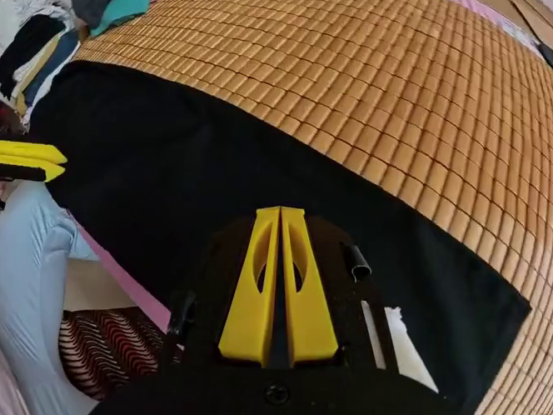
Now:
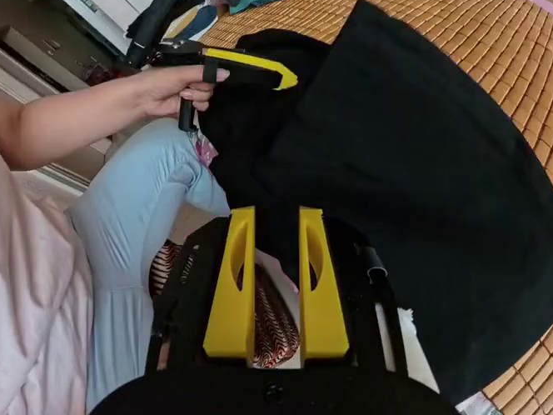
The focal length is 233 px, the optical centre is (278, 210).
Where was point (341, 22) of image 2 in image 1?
[195, 38]
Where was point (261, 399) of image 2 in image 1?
on the gripper
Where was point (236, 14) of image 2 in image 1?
[97, 37]
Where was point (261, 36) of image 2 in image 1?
[107, 74]
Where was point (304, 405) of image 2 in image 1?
on the gripper
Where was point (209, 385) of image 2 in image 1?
on the gripper
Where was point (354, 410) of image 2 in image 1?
on the gripper
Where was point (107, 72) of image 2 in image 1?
out of view
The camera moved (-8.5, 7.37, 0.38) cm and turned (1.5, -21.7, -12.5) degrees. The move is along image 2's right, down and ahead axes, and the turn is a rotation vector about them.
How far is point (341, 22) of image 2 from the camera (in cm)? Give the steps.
Same point in image 1: (195, 38)
Lens distortion: too large to triangulate
Depth ~ 45.2 cm
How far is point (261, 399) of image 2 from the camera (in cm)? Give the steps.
Same point in image 1: it moves with the camera, so can't triangulate
Depth ~ 4.3 cm
